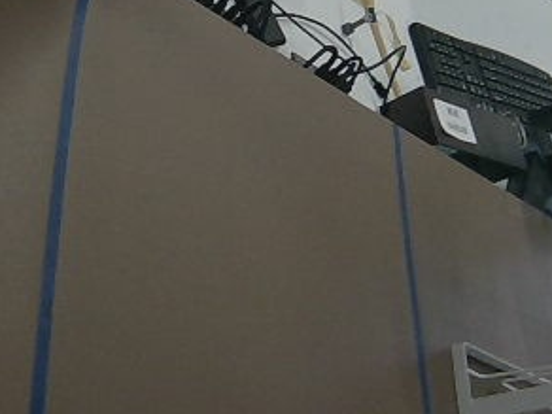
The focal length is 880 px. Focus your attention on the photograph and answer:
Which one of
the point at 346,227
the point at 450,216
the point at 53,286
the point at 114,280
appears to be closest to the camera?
the point at 53,286

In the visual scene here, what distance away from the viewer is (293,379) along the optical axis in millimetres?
687

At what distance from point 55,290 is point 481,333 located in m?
0.476

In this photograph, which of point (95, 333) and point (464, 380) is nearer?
point (95, 333)

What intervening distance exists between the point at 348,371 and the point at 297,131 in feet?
0.683

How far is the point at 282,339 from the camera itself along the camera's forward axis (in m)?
0.690

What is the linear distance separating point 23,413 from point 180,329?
14.1 cm

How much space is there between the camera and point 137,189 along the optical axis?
0.627 meters

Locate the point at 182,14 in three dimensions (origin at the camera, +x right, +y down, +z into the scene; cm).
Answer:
(-7.8, -16.0, 71.9)

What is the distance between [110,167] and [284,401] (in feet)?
0.712

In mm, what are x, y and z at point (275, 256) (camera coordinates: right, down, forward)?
(-1, 39, 713)

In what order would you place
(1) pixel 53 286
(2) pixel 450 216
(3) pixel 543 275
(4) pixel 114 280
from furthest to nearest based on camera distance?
(3) pixel 543 275
(2) pixel 450 216
(4) pixel 114 280
(1) pixel 53 286

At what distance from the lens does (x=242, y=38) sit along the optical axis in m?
0.767

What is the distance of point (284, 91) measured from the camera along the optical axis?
30.96 inches

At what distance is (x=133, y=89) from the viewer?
655 millimetres

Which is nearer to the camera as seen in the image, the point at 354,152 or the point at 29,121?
the point at 29,121

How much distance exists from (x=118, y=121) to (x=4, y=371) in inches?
8.31

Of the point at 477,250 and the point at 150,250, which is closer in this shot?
the point at 150,250

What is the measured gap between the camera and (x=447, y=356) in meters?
0.833

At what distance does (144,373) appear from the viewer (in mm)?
581

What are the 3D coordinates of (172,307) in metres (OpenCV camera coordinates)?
(-0.072, 0.069, 0.617)

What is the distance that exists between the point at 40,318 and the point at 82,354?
0.125 ft

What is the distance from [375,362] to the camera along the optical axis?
2.524 feet
